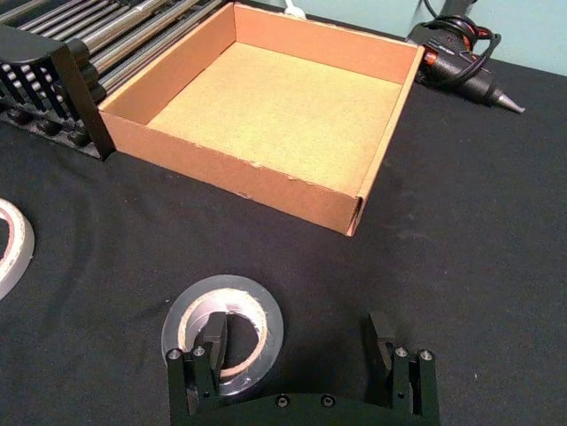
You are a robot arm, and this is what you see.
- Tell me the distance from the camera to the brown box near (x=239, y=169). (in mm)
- ~230 mm.
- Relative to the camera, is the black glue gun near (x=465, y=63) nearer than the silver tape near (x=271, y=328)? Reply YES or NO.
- NO.
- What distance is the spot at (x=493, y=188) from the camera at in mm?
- ~261 mm.
